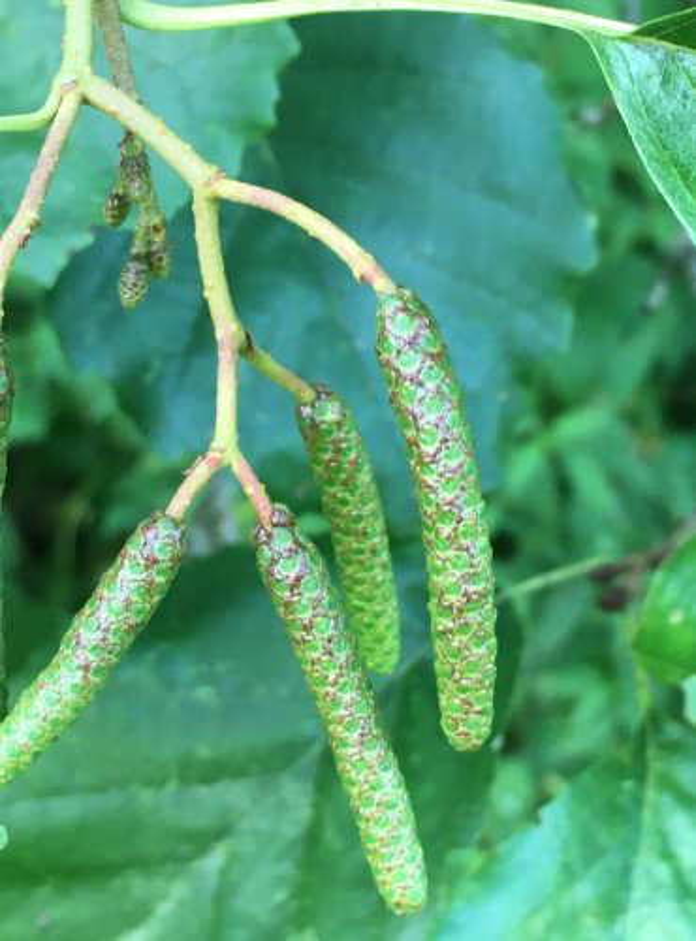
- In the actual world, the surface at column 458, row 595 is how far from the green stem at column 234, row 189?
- 31 millimeters
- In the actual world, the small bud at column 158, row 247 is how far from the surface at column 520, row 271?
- 83 millimeters
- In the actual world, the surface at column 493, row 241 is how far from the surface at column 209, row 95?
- 44 millimeters
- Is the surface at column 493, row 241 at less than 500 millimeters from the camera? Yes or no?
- yes
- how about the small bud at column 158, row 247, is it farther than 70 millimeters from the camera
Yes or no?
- yes
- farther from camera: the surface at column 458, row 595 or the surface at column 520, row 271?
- the surface at column 520, row 271
